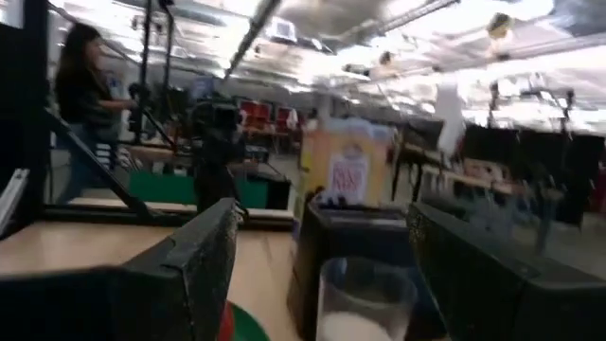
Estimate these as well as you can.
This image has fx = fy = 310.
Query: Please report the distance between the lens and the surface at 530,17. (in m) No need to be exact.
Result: 3.23 metres
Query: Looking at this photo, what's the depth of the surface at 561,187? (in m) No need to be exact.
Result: 2.87 metres
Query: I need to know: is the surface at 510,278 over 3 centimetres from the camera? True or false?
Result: true
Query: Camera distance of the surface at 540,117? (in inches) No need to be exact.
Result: 134 inches
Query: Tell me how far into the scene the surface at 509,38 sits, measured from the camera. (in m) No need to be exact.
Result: 3.66 metres
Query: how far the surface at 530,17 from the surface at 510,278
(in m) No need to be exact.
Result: 4.28 metres
